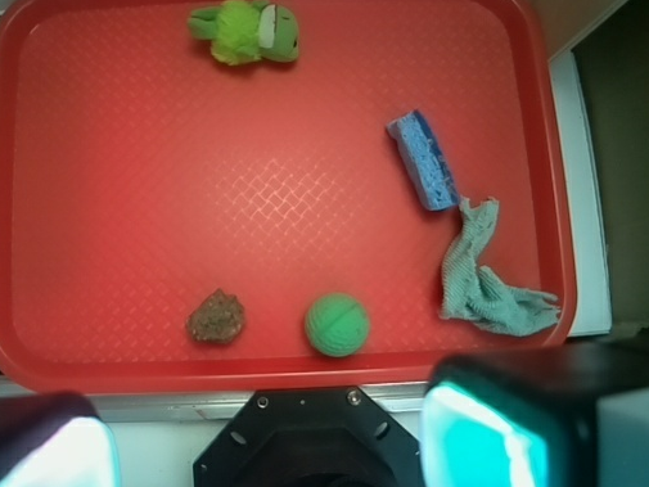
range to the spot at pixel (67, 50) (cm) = 29.2
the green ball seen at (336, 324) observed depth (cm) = 26.5
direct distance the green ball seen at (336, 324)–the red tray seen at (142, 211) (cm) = 15.4
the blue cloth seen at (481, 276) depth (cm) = 29.5
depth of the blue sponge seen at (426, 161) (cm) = 28.8
